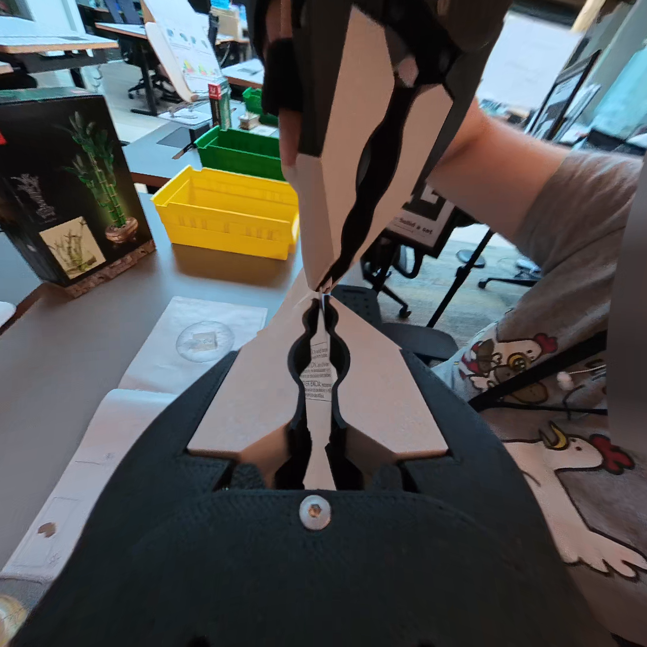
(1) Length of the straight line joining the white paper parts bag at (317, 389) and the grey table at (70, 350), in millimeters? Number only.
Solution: 425
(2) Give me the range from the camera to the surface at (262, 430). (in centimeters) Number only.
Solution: 6.9
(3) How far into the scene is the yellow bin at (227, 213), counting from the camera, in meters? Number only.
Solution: 0.552
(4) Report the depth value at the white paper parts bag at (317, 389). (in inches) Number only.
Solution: 7.5
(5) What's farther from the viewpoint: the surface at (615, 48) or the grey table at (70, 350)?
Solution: surface at (615, 48)
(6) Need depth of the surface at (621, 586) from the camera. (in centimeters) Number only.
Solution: 22.2
